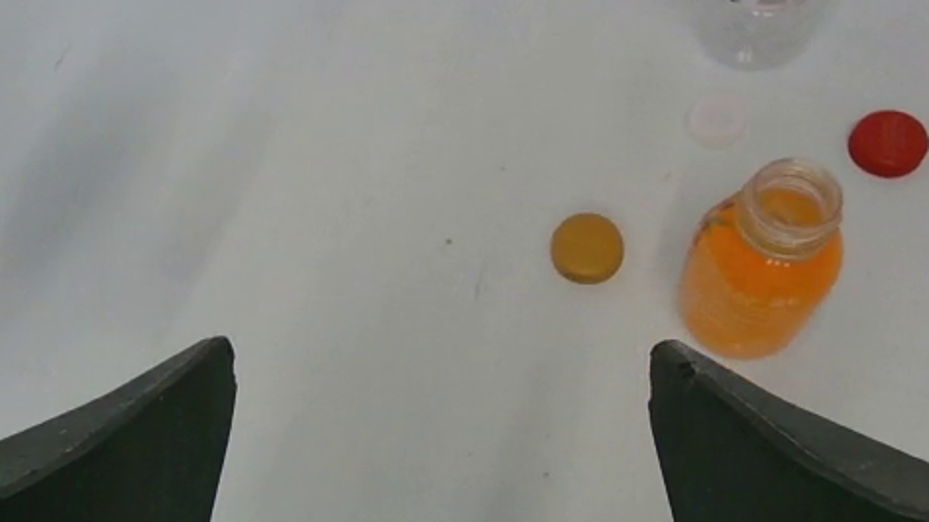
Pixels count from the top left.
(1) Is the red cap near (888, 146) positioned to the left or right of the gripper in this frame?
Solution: Right!
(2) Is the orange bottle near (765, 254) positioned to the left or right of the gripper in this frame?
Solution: Right!
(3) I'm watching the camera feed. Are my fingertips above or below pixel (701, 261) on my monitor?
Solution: The fingertips appear below pixel (701, 261) in the picture.
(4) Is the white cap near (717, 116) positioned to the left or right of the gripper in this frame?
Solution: Right!
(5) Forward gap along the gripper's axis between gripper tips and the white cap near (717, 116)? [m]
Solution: Roughly 0.280 metres.
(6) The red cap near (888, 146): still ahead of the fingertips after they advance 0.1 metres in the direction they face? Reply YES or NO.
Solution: YES
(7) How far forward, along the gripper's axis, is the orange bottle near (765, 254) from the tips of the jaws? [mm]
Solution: 124 millimetres or so.
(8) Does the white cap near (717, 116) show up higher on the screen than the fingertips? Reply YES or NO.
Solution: YES.
